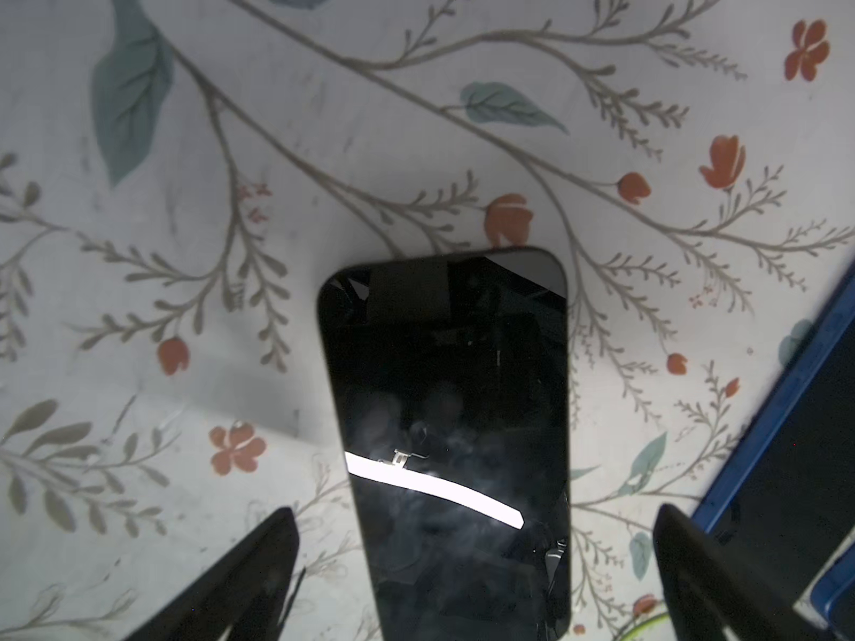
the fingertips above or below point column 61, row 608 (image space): above
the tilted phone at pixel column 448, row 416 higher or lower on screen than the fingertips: higher
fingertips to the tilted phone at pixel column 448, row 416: 2.9 centimetres
